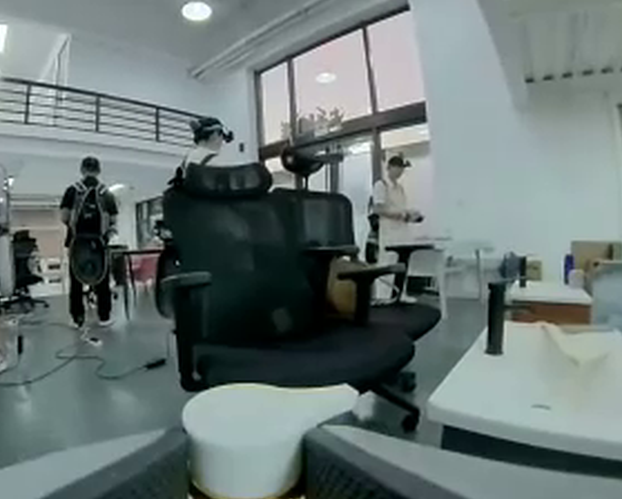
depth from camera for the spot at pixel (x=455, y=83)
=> About 4.146 metres.
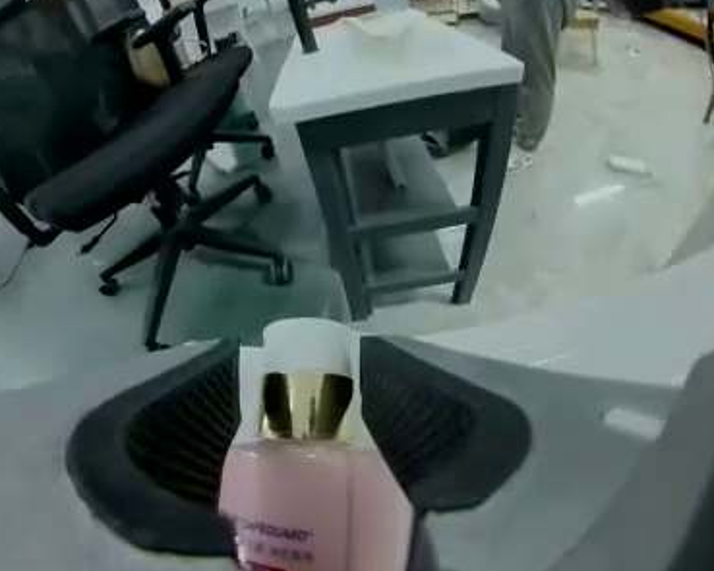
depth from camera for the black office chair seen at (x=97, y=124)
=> About 0.569 metres.
